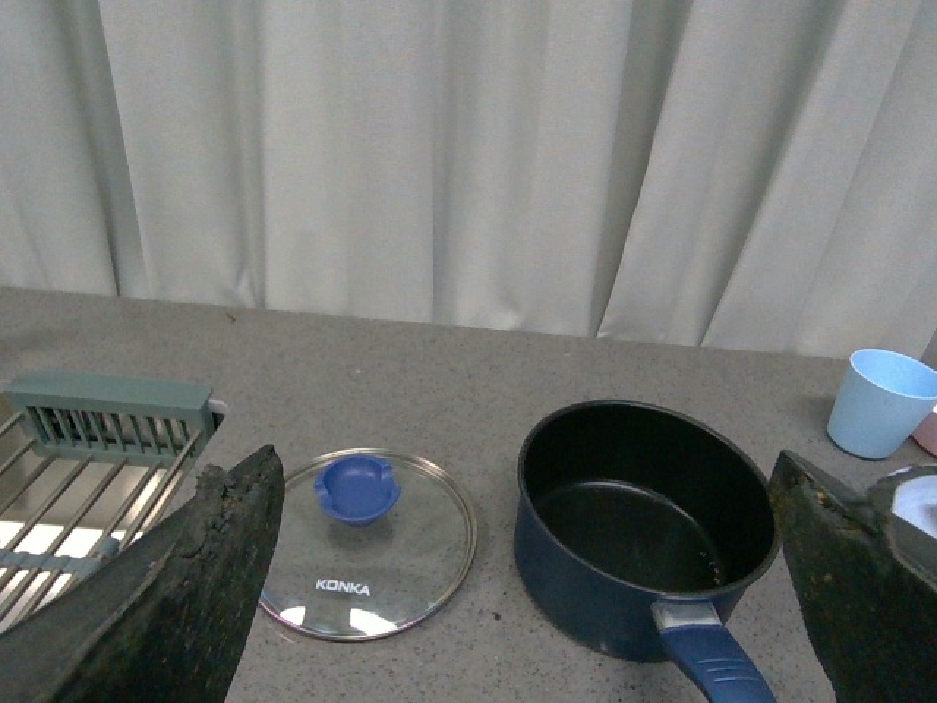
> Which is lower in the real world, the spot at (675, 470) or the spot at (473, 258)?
The spot at (675, 470).
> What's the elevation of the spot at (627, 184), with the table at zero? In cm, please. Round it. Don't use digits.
Eighteen centimetres.
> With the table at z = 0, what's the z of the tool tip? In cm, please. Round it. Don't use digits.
Twenty-nine centimetres.
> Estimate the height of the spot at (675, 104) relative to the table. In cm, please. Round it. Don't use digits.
Twenty-seven centimetres.
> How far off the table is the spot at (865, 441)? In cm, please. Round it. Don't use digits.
Two centimetres.
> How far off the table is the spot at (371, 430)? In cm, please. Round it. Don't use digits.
Zero centimetres.
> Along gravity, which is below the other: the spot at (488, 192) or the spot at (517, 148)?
The spot at (488, 192).
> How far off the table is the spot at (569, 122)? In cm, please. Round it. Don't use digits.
Twenty-five centimetres.
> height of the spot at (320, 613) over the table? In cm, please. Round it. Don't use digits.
Zero centimetres.
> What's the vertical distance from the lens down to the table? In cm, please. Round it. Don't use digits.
Thirty-six centimetres.
